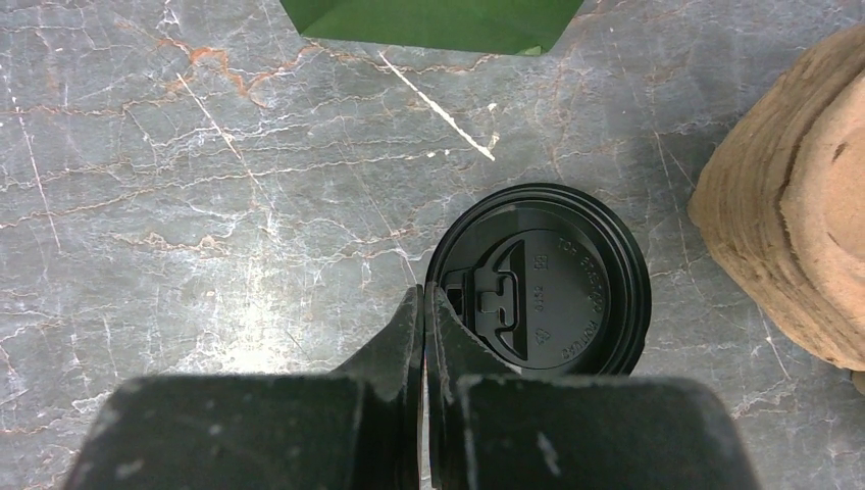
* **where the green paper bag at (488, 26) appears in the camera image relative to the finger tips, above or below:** above
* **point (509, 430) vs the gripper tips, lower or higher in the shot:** lower
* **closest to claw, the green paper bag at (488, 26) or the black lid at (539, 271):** the black lid
